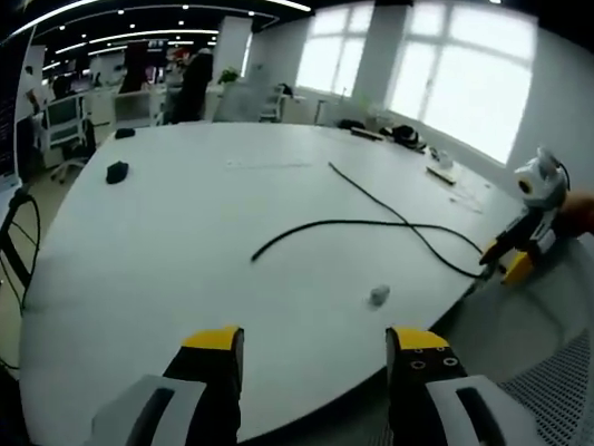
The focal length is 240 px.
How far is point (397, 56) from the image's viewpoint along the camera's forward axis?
81.51 inches

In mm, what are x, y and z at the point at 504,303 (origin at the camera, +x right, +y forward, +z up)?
(289, 221, -115)

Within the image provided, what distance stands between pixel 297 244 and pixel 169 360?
0.268m

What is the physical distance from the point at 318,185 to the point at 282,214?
7.20 inches

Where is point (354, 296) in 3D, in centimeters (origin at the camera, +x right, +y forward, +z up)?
(8.2, 32.1, -10.5)

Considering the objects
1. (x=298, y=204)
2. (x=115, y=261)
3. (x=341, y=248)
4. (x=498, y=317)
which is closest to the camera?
(x=498, y=317)

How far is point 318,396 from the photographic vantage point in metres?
0.195

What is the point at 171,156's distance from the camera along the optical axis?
62.5 centimetres

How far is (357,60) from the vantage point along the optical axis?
2.618m

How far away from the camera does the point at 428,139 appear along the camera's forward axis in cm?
206.9

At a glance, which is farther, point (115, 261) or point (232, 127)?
point (232, 127)

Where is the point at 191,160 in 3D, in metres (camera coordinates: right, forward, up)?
(-0.308, 0.618, 0.181)

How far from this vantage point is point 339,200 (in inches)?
22.17

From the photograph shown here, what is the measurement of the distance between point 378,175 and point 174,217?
65.7 centimetres

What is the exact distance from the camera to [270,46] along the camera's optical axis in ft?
13.265

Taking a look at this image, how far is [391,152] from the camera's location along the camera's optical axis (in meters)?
1.183

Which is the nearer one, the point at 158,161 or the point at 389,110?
the point at 158,161

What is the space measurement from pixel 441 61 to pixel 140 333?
2.900 meters

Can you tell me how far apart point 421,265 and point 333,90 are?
340.0 cm

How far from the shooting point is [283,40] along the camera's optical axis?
3712 mm

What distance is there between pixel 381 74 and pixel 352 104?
56.6 centimetres

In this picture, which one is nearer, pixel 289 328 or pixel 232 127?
pixel 289 328

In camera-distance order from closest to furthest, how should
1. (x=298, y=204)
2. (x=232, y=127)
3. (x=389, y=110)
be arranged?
(x=298, y=204) < (x=232, y=127) < (x=389, y=110)
